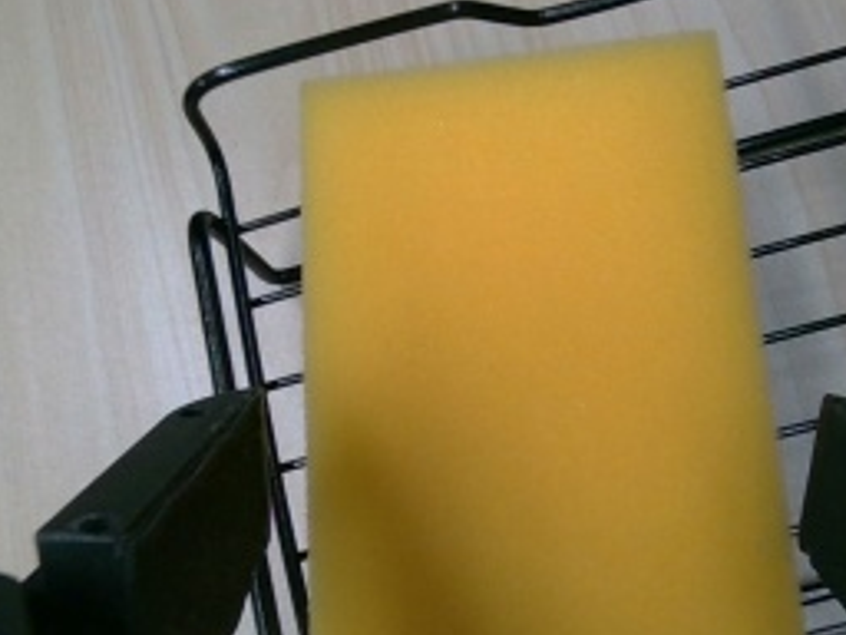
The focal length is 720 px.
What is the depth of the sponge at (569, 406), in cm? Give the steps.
Physical span ≈ 6.7 cm
Endpoints: (309, 410), (768, 403)
Span in pixels = √((768 − 309)² + (410 − 403)²) = 459 px
Distance from the camera = focal length × physical span ÷ span in pixels = 720 × 6.7 ÷ 459 = 10.5 cm
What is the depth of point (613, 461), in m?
0.103
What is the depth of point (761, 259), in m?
0.173
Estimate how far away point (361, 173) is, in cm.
11.6
